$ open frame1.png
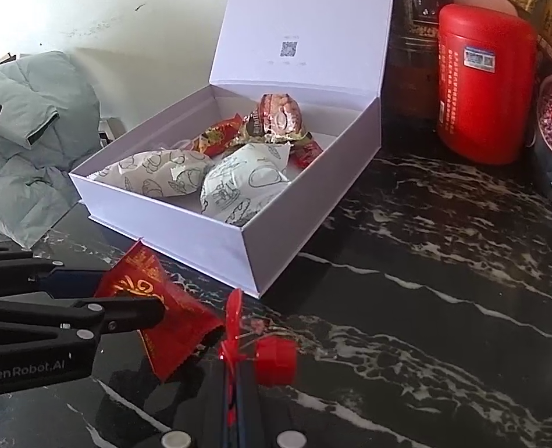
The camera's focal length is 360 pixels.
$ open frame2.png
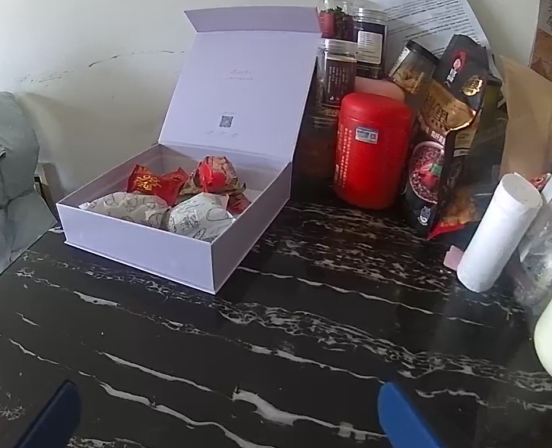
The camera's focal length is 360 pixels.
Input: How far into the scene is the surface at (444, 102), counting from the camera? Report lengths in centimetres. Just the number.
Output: 42.0
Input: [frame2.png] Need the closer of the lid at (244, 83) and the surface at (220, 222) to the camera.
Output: surface at (220, 222)
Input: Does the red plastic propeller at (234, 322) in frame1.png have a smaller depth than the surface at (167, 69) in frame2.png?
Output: Yes
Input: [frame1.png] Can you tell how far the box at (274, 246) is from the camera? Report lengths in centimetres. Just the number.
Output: 23.4
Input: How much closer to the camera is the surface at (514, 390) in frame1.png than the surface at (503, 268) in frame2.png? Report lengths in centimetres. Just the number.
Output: 19.5
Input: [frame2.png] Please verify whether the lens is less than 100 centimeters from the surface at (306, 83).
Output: Yes
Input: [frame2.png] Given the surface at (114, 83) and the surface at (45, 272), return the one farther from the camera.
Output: surface at (114, 83)
